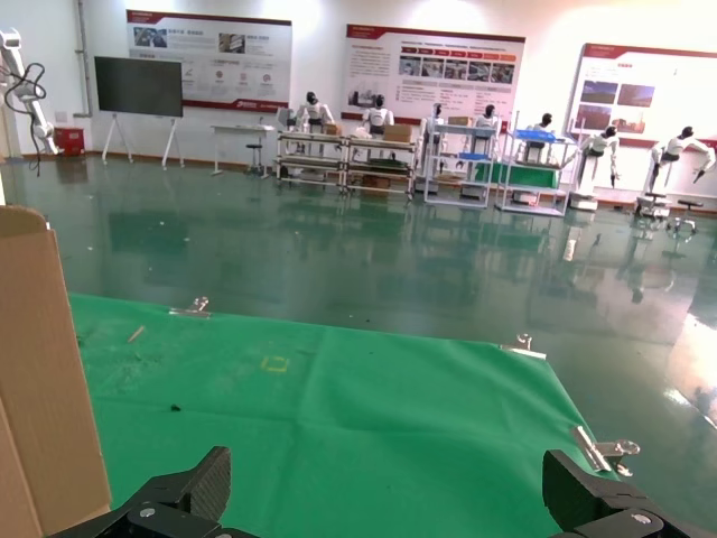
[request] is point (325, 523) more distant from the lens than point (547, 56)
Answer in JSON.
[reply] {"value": false}
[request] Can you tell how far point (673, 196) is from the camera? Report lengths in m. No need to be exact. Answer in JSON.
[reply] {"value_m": 5.0}
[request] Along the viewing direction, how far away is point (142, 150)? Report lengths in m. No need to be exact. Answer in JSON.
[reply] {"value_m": 5.7}
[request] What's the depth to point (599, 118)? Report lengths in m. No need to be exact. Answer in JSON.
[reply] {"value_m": 4.9}
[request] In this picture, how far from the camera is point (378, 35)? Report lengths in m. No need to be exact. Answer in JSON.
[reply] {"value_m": 5.0}
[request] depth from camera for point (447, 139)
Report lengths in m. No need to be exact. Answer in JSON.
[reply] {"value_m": 5.1}
